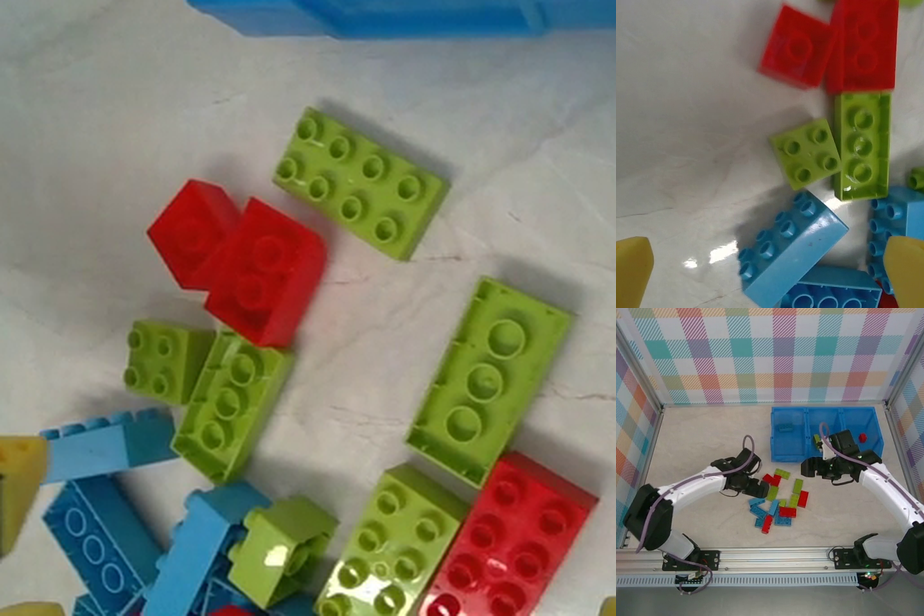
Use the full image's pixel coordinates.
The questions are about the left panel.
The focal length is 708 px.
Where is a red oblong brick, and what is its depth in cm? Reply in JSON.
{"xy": [507, 557], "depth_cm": 22.2}
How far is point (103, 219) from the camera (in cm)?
33.5
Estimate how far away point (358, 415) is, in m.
0.270
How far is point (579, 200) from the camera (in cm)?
22.5
